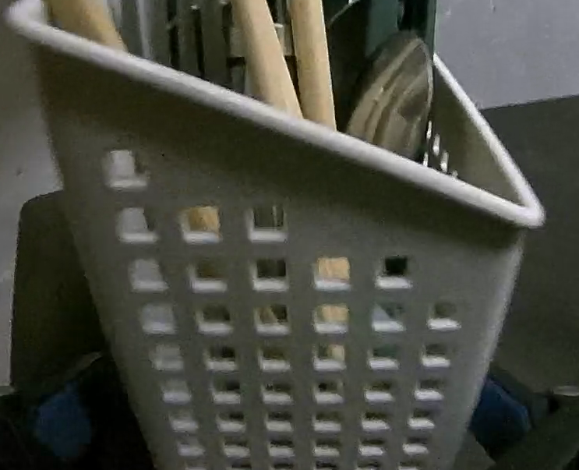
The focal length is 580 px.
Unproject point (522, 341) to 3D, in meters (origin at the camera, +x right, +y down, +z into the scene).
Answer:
(0.100, 0.046, 0.234)

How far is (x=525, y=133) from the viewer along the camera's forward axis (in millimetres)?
394

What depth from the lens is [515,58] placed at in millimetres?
443

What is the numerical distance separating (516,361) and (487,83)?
0.966 ft

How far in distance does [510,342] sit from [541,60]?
1.044 feet

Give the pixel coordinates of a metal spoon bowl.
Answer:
(390, 91)

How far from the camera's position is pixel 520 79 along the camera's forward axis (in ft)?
1.50

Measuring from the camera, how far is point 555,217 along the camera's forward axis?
0.31 m

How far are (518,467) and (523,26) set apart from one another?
44.2cm

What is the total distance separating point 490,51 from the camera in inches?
17.08

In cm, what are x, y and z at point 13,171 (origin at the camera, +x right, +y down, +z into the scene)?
(-19.3, -4.4, 37.3)

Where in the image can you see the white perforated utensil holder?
(277, 307)

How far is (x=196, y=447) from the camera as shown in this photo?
0.09 m

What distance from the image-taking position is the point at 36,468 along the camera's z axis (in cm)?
7.3

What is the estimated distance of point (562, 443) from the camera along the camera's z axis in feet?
0.25
